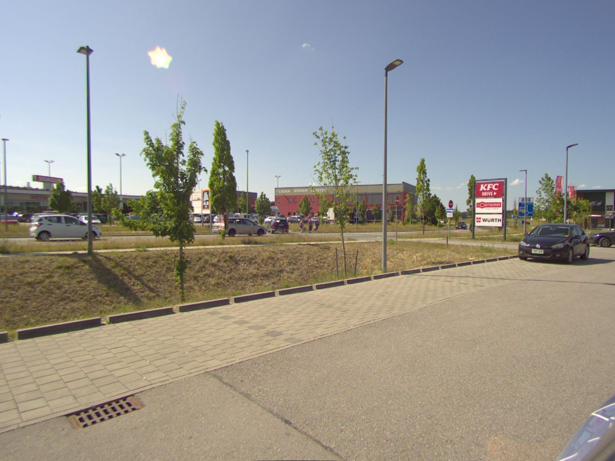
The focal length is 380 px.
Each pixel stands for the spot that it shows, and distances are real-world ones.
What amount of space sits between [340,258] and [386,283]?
9344mm

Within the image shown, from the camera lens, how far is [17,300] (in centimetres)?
1023

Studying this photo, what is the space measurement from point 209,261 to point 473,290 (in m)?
10.2

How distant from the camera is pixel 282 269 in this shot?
16.8 metres

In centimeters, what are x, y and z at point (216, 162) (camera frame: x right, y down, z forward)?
(-520, -373, 2148)

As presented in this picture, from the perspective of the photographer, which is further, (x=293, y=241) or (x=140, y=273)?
(x=293, y=241)

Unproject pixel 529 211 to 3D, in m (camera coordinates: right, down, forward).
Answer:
(41.89, -3.52, 73.33)

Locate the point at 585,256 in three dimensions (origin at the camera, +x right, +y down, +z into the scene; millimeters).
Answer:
(11760, 1067, 16470)

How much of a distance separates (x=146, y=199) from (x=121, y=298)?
3.14 metres

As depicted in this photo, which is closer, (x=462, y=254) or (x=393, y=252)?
(x=462, y=254)

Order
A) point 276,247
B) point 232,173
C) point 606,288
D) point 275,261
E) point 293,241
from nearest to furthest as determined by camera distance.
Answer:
point 606,288, point 275,261, point 276,247, point 232,173, point 293,241

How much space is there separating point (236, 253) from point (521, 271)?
10.7m

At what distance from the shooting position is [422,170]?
35.1 metres

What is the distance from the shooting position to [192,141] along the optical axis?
10516 millimetres

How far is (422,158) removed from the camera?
3520 cm

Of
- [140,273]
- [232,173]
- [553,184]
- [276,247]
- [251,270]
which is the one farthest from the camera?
[553,184]

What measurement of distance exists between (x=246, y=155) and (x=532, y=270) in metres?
45.9

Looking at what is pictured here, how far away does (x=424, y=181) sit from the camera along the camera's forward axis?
35109 mm

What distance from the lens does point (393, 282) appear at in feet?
31.7

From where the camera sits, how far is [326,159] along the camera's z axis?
52.5ft

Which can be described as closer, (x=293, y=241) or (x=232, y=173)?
(x=232, y=173)

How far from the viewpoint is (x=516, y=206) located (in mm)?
60550

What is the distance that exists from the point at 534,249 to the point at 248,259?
11284mm
